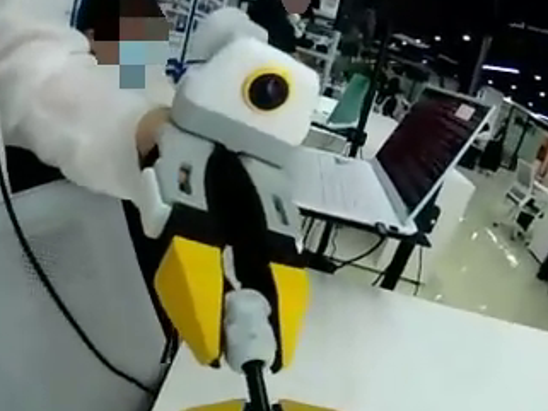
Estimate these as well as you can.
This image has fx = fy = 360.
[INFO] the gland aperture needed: 18 millimeters.
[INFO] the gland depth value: 129 millimeters.
